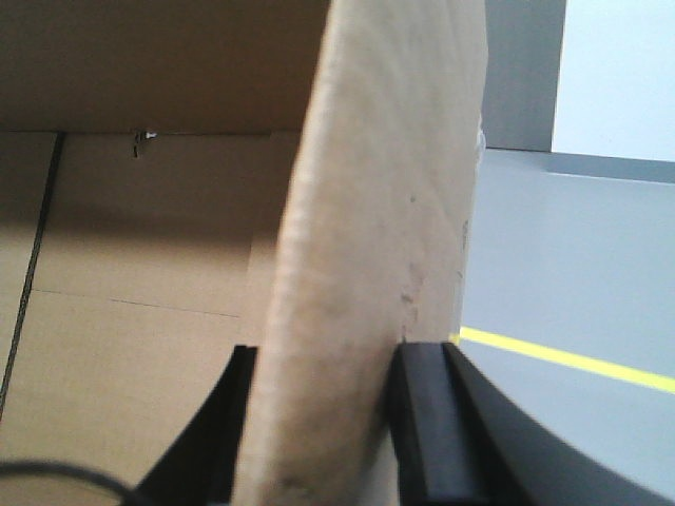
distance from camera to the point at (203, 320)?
About 14.2 inches.
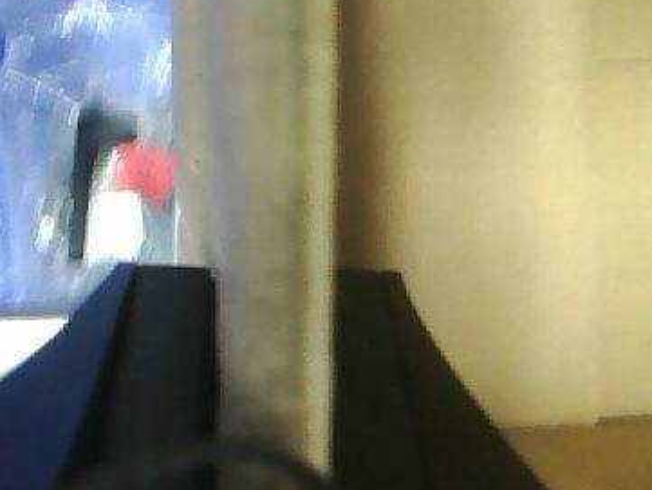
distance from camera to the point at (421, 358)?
About 4.0 inches.
